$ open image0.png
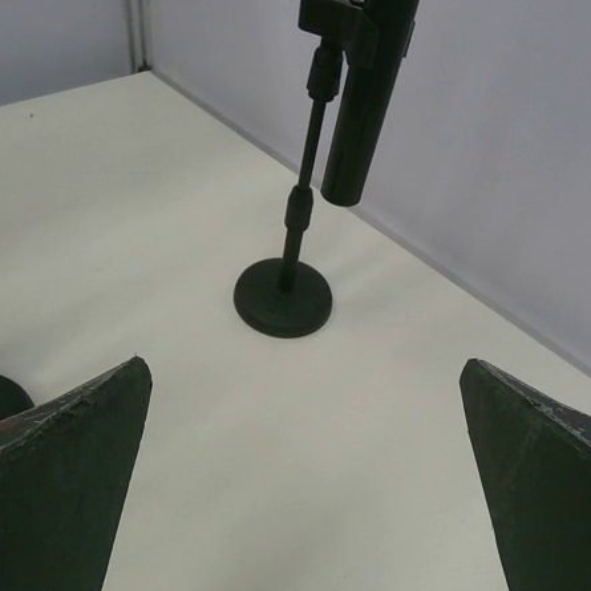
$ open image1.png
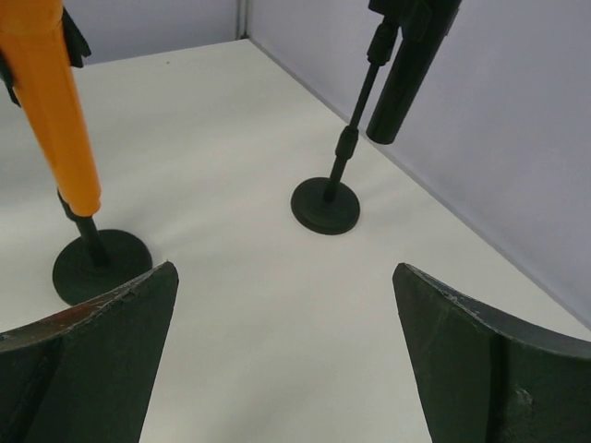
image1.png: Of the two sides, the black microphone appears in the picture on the right.
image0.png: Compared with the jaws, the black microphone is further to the right in the image.
